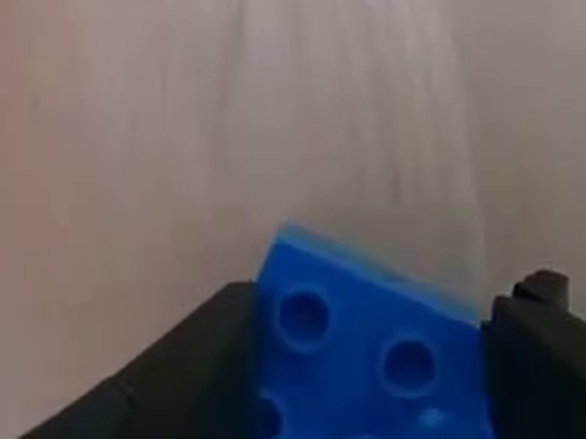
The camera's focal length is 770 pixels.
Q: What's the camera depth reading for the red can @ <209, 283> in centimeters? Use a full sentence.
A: I can't answer that: there isn't a red can in the photo.
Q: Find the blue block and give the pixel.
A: <373, 416>
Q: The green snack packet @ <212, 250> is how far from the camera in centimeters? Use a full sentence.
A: I can't see the green snack packet here.
